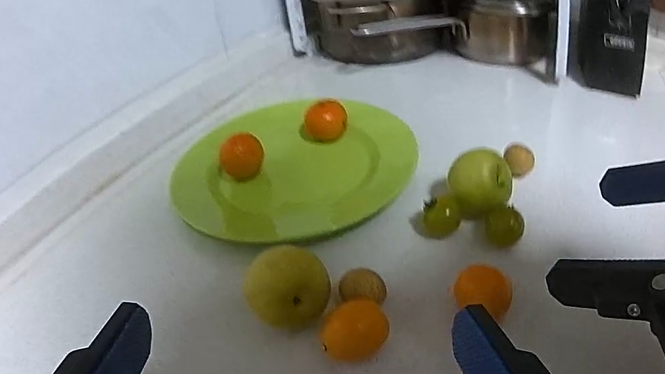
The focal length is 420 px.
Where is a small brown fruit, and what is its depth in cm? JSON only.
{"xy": [363, 287], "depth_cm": 23.6}
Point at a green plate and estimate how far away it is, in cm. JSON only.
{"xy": [306, 222], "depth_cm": 30.1}
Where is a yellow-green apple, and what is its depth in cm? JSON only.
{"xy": [289, 287], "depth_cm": 22.3}
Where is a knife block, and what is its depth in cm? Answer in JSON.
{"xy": [617, 26], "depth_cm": 36.9}
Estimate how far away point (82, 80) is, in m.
0.382
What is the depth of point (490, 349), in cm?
8.6
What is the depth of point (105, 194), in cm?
41.0
